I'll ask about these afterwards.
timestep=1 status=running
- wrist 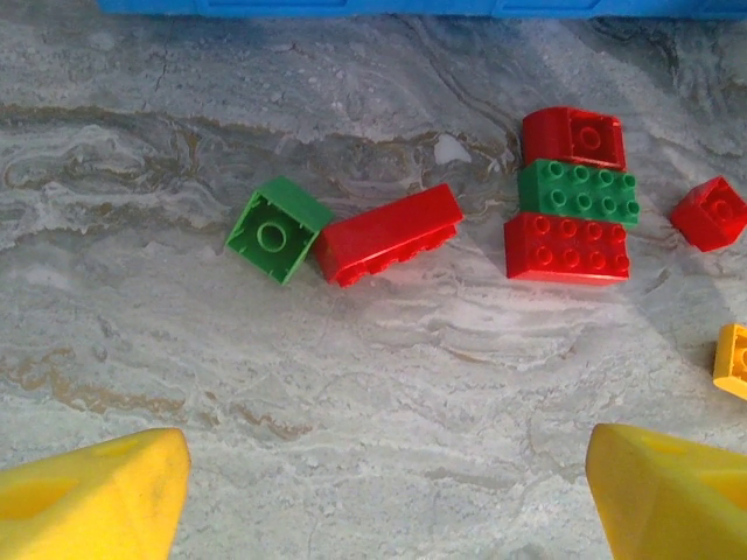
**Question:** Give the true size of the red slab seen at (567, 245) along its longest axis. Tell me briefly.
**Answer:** Roughly 66 millimetres.

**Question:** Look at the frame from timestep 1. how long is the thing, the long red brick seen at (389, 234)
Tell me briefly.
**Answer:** Probably 69 millimetres.

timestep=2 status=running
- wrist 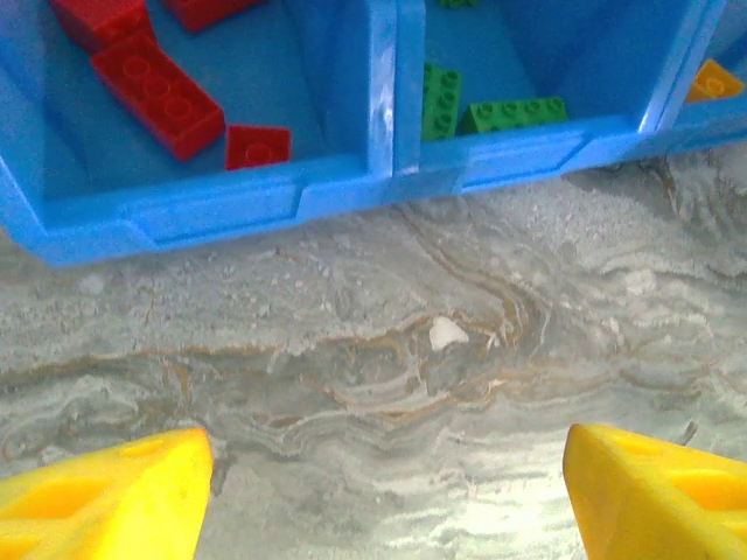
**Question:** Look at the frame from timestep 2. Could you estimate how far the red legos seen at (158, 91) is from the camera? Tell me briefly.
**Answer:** Depth: 235 millimetres.

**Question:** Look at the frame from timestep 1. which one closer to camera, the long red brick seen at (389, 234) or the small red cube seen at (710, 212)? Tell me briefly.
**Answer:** Going with the long red brick.

